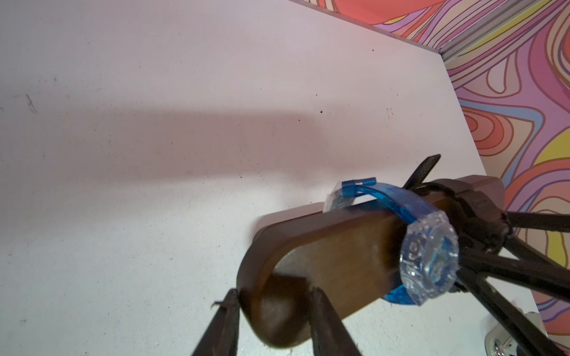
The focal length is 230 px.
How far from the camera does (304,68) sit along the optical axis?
0.359 metres

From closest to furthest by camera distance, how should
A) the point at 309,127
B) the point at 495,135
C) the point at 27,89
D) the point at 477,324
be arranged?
the point at 27,89 < the point at 309,127 < the point at 477,324 < the point at 495,135

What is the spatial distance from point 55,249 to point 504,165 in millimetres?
862

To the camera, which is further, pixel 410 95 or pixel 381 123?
pixel 410 95

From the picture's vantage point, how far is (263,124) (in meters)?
0.293

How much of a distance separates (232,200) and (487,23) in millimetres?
786

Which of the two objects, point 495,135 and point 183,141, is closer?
point 183,141

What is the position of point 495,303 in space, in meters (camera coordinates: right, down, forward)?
(0.116, 0.065, 0.135)

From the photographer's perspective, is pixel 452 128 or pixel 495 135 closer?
pixel 452 128

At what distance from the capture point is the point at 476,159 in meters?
0.580

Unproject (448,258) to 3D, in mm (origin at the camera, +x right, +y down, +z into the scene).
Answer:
(82, 38, 121)

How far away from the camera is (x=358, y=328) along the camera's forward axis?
28.9 cm

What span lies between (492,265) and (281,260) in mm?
129

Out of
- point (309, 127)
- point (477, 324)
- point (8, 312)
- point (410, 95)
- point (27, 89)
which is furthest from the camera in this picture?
point (410, 95)

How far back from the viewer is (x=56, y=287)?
16.3 centimetres

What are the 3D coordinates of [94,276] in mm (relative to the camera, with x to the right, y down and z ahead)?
(-150, 73, 176)

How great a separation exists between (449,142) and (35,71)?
0.684m

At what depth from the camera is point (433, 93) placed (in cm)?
56.1

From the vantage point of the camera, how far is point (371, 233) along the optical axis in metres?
0.114

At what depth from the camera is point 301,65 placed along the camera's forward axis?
35.8 cm

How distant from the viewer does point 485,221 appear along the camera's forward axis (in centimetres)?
15.6

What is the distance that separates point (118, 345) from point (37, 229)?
104 millimetres

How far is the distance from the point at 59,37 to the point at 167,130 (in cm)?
12.1
